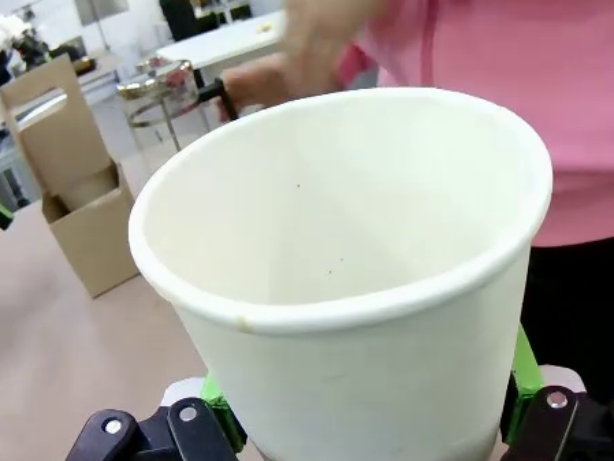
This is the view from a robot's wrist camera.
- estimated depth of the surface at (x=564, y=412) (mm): 92
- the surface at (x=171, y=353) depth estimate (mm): 383
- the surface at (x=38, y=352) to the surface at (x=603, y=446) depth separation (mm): 336
